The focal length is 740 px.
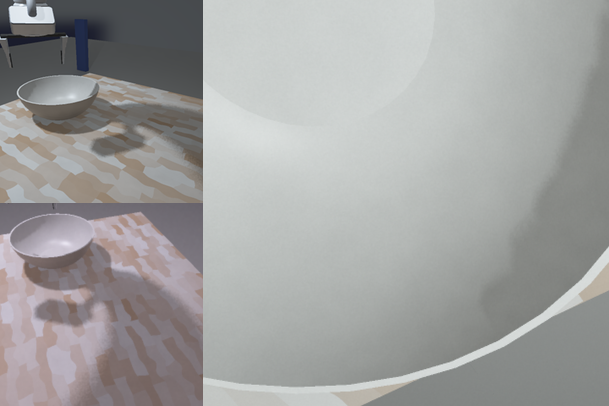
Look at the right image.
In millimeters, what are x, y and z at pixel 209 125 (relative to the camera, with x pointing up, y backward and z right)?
(24, -240, -61)

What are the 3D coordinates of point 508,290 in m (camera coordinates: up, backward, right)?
(-0.025, -0.214, 0.030)

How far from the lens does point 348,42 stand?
223mm

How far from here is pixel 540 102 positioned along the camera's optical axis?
0.208m

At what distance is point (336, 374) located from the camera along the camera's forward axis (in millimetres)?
226

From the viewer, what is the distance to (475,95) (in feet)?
0.735

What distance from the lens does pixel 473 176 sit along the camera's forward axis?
229mm

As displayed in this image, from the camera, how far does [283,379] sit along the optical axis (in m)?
0.226

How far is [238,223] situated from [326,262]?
0.030 meters

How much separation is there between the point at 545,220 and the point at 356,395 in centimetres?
15.6

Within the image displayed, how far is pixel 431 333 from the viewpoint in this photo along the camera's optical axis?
224 millimetres

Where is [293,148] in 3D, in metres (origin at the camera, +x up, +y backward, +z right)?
(0.018, -0.244, -0.036)

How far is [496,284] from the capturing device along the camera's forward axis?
0.715 feet

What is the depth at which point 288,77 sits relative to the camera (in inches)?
9.09
